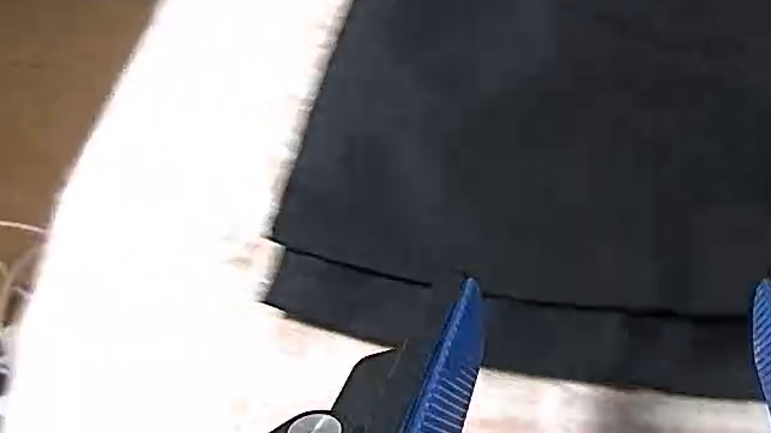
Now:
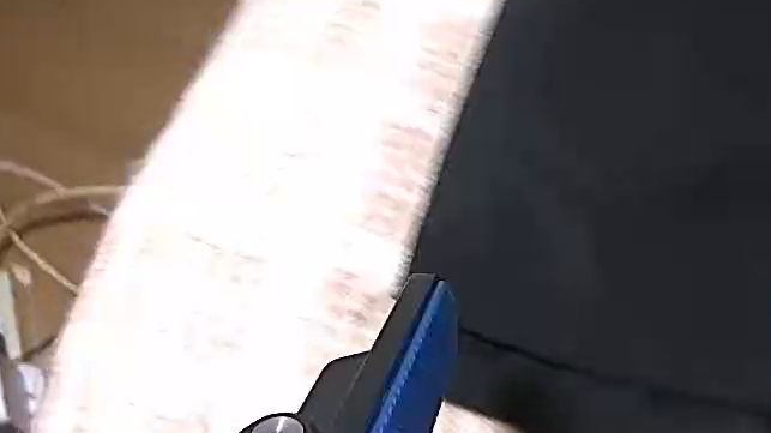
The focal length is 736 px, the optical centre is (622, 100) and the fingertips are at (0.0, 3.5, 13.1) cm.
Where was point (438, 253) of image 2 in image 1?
[305, 199]
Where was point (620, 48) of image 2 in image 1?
out of view
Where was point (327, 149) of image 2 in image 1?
[223, 127]
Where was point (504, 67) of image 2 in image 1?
[363, 29]
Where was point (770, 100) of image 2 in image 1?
[626, 19]
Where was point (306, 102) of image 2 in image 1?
[199, 89]
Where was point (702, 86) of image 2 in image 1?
[554, 17]
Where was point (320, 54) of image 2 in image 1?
[213, 49]
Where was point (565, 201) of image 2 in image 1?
[424, 139]
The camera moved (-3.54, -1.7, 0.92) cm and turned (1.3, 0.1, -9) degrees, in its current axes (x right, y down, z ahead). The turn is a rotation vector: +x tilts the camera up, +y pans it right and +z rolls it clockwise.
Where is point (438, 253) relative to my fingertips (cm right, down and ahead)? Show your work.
In image 1: (305, 199)
Lens distortion: too large to triangulate
Estimated depth ~ 14.7 cm
Right of the camera ~ -3.8 cm
Down from the camera ~ 3.2 cm
From the fingertips = (right, down, depth) - fingertips = (-3.8, 3.2, 14.7) - (0.0, 3.5, 13.1) = (-3.8, -0.3, 1.6) cm
Would the fingertips close on that exact spot? no
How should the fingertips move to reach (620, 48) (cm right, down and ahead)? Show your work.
In image 1: out of view, so can't triangulate
Estimated depth ~ 19.1 cm
Right of the camera = (x - centre x) * depth / focal length = (620 - 622) * 19.1 / 736 = -0.1 cm
Down from the camera = (y - centre y) * depth / focal length = (48 - 100) * 19.1 / 736 = -1.3 cm
From the fingertips = (right, down, depth) - fingertips = (-0.1, -1.3, 19.1) - (0.0, 3.5, 13.1) = (-0.1, -4.8, 6.0) cm
Would the fingertips close on that exact spot? no
